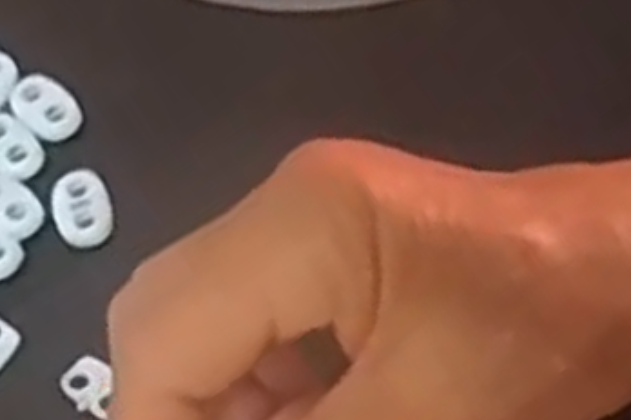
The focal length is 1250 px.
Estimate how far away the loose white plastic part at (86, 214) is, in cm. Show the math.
Edges: (84, 168), (84, 250)
True span: about 2.3 cm
Apparent span = 250 - 168 = 82 px
Depth = focal length * true span / apparent span = 1250 * 2.3 / 82 = 35.1 cm
